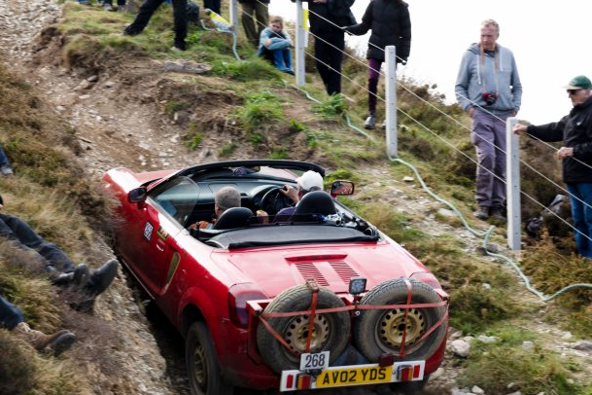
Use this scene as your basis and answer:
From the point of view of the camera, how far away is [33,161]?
10.1 m

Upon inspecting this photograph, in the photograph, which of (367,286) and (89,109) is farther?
(89,109)

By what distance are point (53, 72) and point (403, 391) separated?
9.88 metres

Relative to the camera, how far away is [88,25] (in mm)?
16478

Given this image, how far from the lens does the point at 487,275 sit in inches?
378

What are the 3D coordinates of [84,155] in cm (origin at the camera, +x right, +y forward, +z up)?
(-270, 1240, 54)

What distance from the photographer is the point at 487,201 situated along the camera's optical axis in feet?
37.3

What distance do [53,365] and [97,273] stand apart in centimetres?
142

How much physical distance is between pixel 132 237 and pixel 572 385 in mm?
4200

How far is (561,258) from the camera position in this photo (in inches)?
392

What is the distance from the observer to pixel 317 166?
948 cm

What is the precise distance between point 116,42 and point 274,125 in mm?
3838

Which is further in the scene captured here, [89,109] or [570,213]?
[89,109]

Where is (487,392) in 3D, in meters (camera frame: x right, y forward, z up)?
(1.59, 8.05, -1.62)

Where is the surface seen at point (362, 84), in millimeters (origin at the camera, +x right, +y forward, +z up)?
(1284, 18795, 2199)

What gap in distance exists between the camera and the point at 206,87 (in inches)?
576

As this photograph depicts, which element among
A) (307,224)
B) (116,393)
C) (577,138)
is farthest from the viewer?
(577,138)

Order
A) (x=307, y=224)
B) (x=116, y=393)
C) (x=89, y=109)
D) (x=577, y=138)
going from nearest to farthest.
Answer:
(x=116, y=393) < (x=307, y=224) < (x=577, y=138) < (x=89, y=109)

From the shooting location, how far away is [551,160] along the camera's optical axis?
14027 millimetres

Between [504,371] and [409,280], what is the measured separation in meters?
1.48

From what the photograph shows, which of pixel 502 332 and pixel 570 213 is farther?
pixel 570 213

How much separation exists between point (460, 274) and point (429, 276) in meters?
1.99

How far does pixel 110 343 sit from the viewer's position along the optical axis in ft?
24.1
